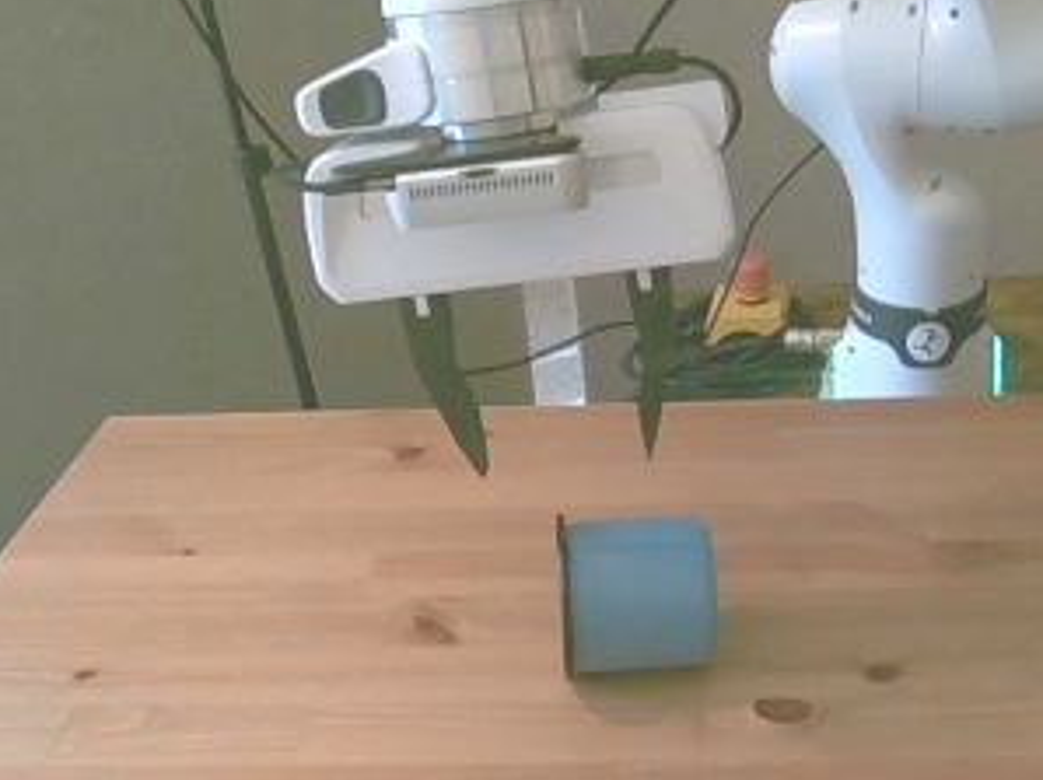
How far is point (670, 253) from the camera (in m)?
0.63
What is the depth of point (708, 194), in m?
0.62
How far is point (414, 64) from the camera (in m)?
0.58
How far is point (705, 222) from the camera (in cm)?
62.3
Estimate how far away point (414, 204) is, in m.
0.62
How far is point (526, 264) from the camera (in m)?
0.64
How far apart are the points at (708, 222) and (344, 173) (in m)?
0.17
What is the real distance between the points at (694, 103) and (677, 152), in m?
0.02
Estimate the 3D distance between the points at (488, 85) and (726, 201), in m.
0.12
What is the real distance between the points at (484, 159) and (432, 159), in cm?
2.4
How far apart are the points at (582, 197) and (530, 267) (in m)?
0.04
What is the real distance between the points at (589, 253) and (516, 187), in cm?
4.5
